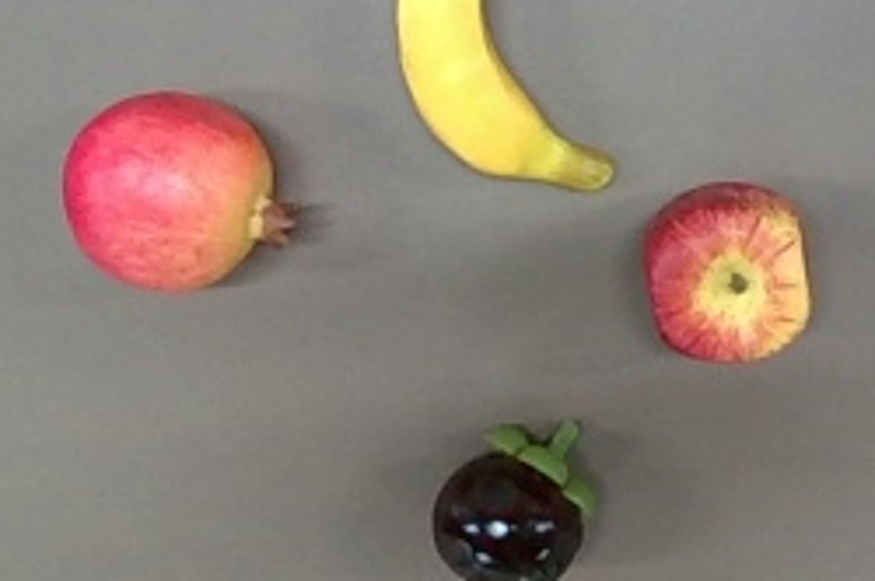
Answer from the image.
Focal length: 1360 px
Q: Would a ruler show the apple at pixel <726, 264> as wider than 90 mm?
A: No.
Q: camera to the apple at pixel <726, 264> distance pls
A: 507 mm.
